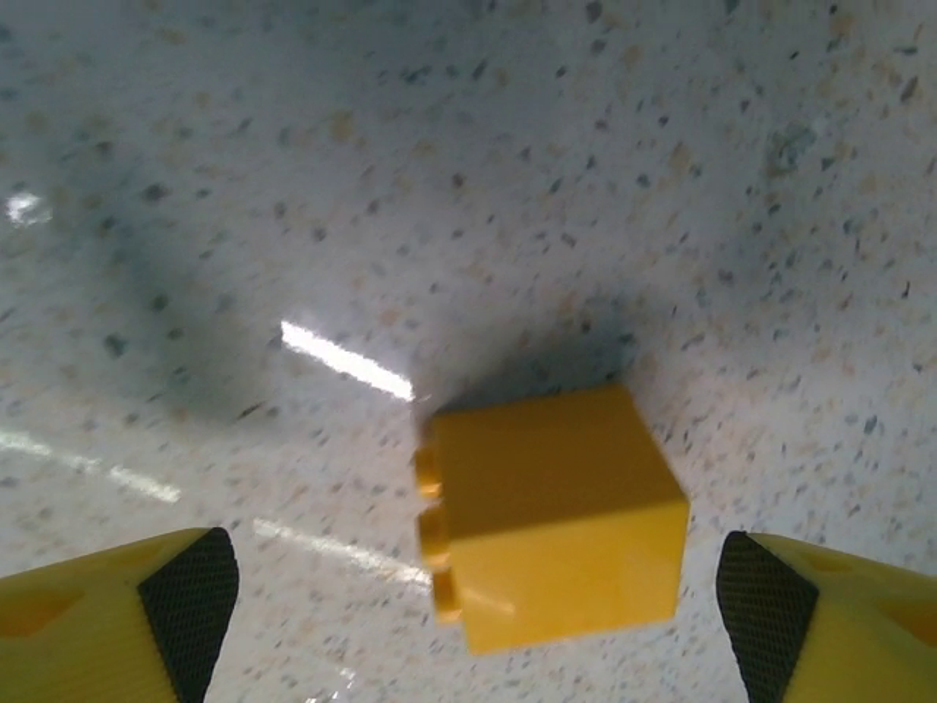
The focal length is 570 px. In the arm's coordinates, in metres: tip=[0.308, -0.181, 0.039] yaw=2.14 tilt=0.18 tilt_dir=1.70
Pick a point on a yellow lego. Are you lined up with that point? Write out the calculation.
Yellow lego: pixel (554, 527)
Spot straight below the gripper: (476, 560)
Error right in the image ~ 0.012 m
Error up in the image ~ 0.010 m
Image right, in the arm's axes = (cos(yaw), sin(yaw)) = (cos(2.14), sin(2.14)) = (-0.539, 0.842)
Image up, in the arm's axes = (-sin(yaw), cos(yaw)) = (-0.842, -0.539)
Move = error right * image right + error up * image up = 0.012 * (-0.539, 0.842) + 0.010 * (-0.842, -0.539) = (-0.015, 0.005) m
Goal = tip + move = (0.308, -0.181) + (-0.015, 0.005) = (0.293, -0.176) m
Length of the move = sqrt((-0.015)**2 + 0.005**2) = 0.016 m
Lined up (within 0.02 m)? 0.016 < 0.02, so yes
